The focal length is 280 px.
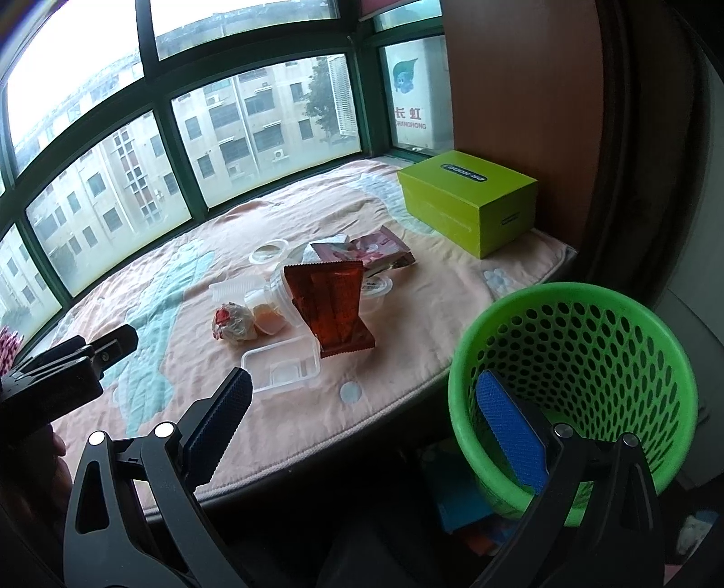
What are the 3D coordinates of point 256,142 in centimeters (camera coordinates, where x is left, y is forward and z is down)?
(32.8, 71.6, -45.6)

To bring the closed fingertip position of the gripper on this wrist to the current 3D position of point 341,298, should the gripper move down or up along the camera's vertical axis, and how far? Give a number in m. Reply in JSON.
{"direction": "up", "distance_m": 0.031}

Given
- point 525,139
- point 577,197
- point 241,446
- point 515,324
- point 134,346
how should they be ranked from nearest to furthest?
point 134,346
point 241,446
point 515,324
point 577,197
point 525,139

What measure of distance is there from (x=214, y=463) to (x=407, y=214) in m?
0.513

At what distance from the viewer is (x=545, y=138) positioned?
0.313 meters

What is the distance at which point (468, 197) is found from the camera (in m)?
0.345

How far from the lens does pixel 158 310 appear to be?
1.385ft

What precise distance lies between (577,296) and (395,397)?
0.247 m

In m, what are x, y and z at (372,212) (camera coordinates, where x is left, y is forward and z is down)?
(-0.015, 0.545, -0.160)

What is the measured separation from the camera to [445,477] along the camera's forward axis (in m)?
0.341

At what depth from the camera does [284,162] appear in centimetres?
80.1

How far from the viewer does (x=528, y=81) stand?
27.5cm

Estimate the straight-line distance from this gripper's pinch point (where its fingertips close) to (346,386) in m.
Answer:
0.152

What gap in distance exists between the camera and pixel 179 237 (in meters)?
0.674

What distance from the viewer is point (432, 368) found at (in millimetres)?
266

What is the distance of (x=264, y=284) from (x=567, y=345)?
45.8 centimetres

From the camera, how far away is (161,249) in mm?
632

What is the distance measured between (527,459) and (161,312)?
55.9 centimetres

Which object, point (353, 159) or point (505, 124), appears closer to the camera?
point (505, 124)

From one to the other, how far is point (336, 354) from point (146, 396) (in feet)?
0.951

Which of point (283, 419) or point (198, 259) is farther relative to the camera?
point (198, 259)

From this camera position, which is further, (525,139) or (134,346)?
(525,139)

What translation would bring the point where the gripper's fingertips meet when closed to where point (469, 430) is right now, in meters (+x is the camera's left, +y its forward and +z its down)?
(-0.077, 0.049, 0.066)

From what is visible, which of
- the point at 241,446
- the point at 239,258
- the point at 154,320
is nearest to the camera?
the point at 241,446

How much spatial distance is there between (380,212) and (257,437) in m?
0.452

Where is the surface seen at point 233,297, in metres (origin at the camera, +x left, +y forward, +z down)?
(0.208, 0.410, 0.009)

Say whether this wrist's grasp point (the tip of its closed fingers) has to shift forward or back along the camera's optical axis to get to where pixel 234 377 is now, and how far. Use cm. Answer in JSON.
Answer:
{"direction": "back", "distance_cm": 3.4}
